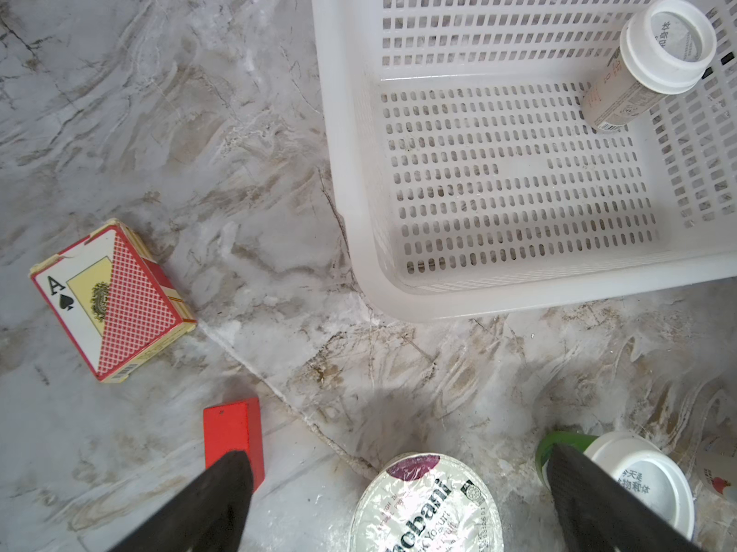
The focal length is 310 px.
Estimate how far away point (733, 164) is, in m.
0.250
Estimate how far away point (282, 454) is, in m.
0.232
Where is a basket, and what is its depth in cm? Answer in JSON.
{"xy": [502, 210], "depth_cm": 28.2}
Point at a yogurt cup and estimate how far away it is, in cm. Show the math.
Location: (425, 510)
Edges: (359, 503), (494, 503)
Apparent size = 494 − 359 = 135 px
Actual size ≈ 8.3 cm
Distance = focal length × actual size ÷ apparent size = 310 × 8.3 ÷ 135 = 19.1 cm
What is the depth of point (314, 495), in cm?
23.0
